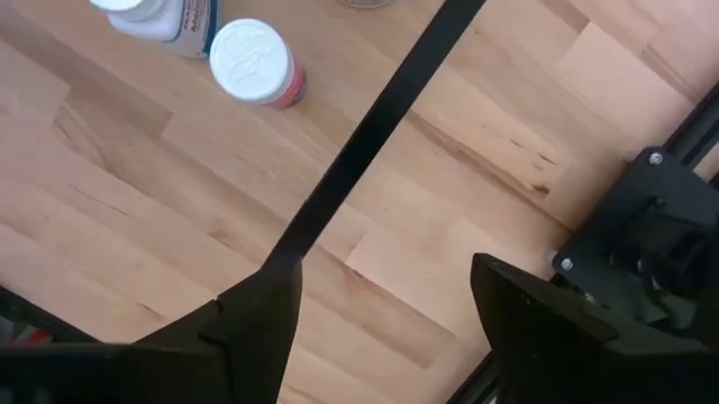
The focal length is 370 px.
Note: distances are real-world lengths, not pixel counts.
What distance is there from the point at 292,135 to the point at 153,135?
0.118 meters

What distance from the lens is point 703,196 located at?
0.950 feet

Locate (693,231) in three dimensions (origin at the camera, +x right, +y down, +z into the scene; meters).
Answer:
(0.220, 0.017, 0.236)

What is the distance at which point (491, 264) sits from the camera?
3.77 inches

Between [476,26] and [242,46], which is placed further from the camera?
[476,26]

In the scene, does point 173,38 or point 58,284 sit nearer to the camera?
point 173,38

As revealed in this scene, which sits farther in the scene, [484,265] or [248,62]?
[248,62]

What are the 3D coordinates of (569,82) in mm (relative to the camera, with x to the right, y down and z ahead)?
(175, -102, 298)

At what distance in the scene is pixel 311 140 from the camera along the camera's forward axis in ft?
0.997

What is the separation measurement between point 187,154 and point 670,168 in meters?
0.395

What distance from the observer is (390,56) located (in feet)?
0.955

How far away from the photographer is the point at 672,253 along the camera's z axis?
0.244 m

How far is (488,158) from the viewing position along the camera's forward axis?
0.310 m

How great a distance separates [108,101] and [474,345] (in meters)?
0.389

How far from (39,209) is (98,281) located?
0.261 ft

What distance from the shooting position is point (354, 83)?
29.5 cm

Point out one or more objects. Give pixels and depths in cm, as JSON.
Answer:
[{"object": "pinkish bottle", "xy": [257, 63], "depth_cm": 17.7}]

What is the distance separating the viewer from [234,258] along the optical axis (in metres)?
0.327
